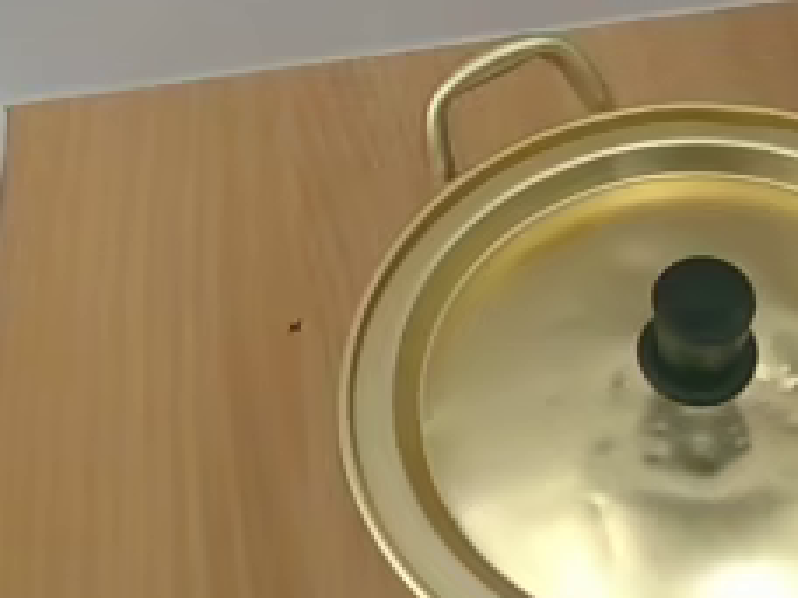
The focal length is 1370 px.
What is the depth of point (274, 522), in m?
0.38
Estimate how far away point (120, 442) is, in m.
0.40
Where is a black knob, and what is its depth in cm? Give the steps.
Location: (698, 344)
Edge pixels: (696, 257), (696, 403)
Size in the image = 403 − 257 = 146 px
Physical size ≈ 3.4 cm
Distance = focal length × physical size / size in the image = 1370 × 3.4 / 146 = 31.9 cm
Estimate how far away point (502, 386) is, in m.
0.32
